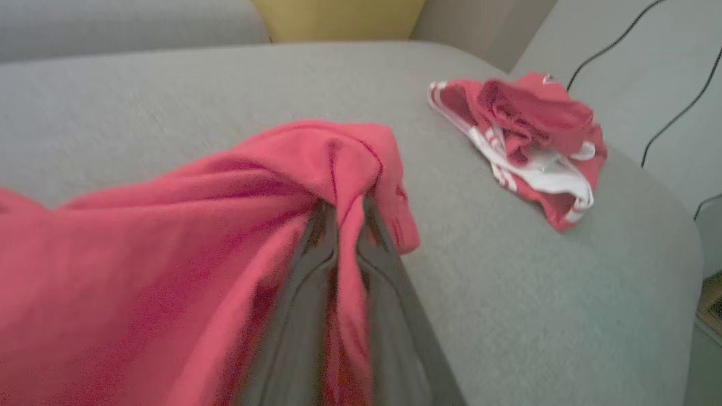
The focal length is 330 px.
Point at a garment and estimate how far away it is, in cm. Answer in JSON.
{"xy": [532, 129], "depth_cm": 28.0}
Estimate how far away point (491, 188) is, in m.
0.271
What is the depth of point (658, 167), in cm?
65.9
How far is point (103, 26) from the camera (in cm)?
38.2
